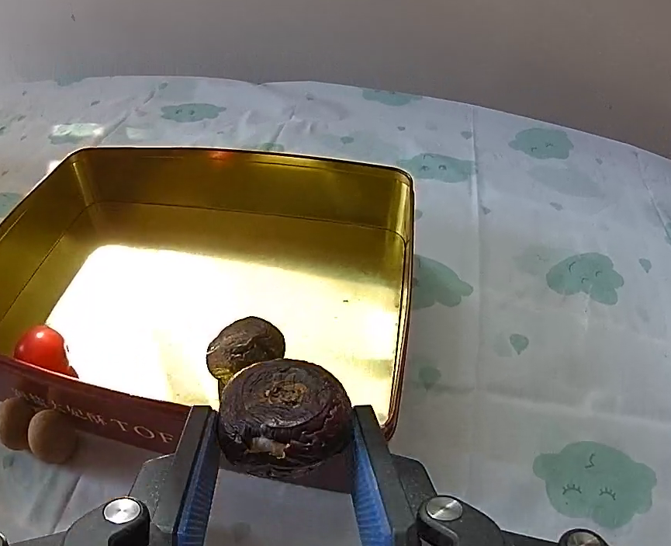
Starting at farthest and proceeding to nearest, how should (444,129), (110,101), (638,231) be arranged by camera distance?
(110,101), (444,129), (638,231)

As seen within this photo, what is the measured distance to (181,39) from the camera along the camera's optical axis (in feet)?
1.983

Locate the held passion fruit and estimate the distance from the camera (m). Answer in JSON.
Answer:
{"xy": [285, 417], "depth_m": 0.105}

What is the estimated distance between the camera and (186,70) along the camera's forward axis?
63.5 cm

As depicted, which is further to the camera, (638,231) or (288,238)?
(638,231)

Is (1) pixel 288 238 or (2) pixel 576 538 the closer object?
(2) pixel 576 538

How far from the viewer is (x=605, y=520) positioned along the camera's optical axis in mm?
176

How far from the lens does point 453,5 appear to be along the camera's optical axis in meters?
0.498

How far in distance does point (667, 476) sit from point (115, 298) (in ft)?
1.076

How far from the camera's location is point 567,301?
275 millimetres

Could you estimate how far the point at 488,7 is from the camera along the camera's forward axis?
1.601 feet

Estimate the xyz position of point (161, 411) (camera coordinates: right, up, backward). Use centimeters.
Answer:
(-6.3, -5.0, -16.1)

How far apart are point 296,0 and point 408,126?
26.4 centimetres

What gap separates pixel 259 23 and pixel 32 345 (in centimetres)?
52.2

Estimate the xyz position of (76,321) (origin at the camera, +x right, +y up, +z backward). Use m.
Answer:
(-0.150, -0.027, -0.248)

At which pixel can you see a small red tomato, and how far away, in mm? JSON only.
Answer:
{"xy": [41, 348], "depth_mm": 202}

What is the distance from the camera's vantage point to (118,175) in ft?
1.015

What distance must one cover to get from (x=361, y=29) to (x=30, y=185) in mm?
423

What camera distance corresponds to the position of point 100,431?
0.192m
